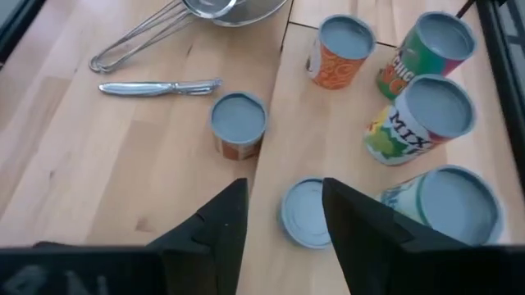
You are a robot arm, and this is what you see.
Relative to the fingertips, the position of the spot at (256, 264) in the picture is lower.
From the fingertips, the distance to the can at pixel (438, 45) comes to 0.269 metres.
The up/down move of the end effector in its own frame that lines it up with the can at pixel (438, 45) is 0.059 metres up.
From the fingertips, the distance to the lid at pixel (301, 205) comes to 0.148 metres.
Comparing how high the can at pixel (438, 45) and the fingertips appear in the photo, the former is higher.
